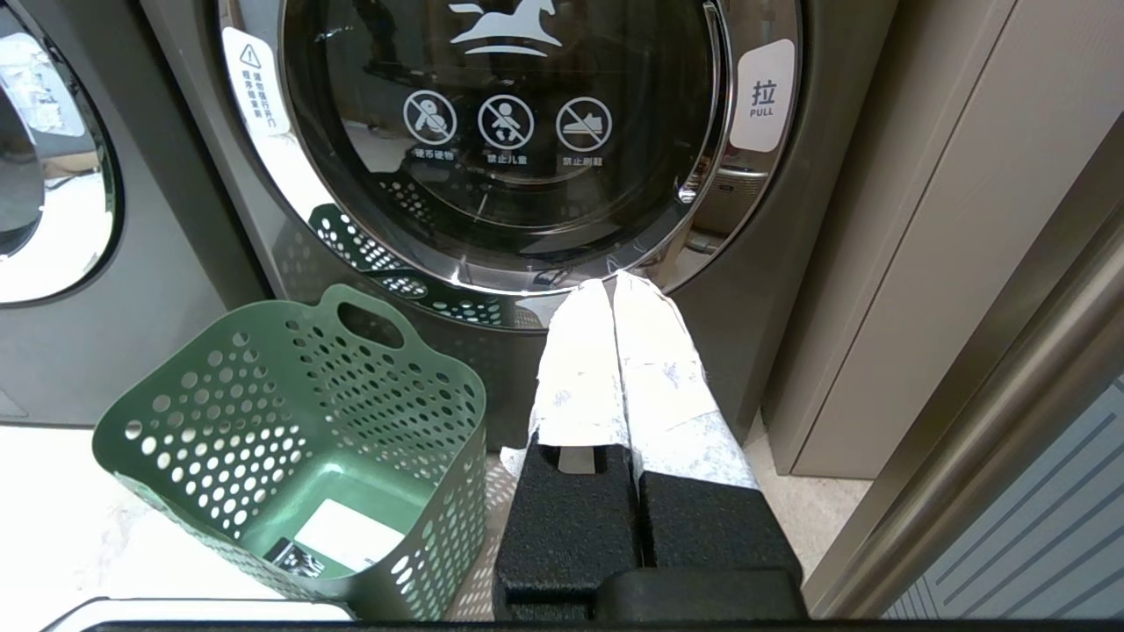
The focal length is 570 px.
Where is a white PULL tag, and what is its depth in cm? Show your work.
Pixel: (765, 94)
Edge pixels: (757, 152), (770, 43)
Apparent size = sqrt((770 - 757)^2 + (152 - 43)^2) = 110 px
Actual size ≈ 9.5 cm
Distance from the camera = focal length * actual size / apparent size = 570 * 9.5 / 110 = 49.2 cm
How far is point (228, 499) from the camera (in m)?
0.777
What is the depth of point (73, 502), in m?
0.882
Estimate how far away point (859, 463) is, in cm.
86.3
